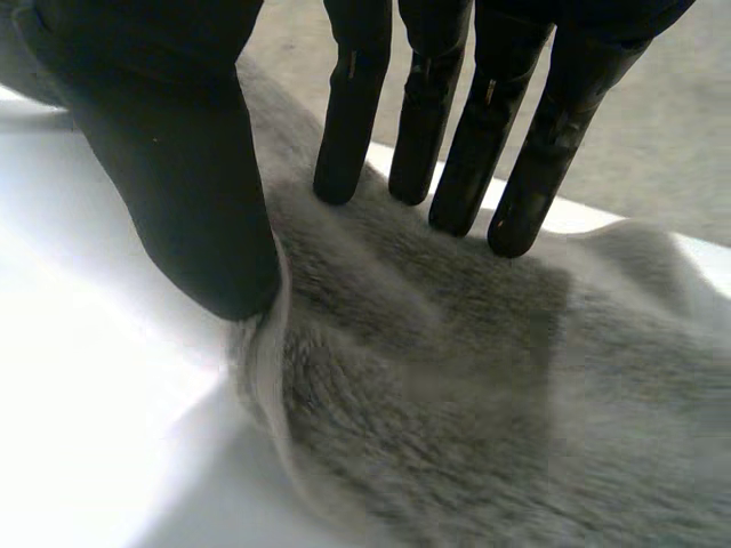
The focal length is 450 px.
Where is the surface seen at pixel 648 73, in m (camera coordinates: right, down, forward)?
(0.334, -0.230, 0.519)

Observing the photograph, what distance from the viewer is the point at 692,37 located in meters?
0.49

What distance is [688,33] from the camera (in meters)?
0.49

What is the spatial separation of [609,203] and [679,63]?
0.559 ft

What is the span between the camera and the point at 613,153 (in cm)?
55.8

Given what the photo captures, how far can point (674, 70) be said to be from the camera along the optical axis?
509 millimetres

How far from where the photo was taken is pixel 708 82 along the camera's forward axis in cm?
50.2

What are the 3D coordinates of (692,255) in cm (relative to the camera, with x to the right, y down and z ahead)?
(37.3, -1.7, 50.2)

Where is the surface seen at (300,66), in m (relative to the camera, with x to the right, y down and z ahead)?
(-0.091, -0.305, 0.671)

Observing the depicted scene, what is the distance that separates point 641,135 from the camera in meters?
0.54

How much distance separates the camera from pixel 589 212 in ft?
1.86

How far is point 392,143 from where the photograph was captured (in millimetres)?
656

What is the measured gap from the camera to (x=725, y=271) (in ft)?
1.56
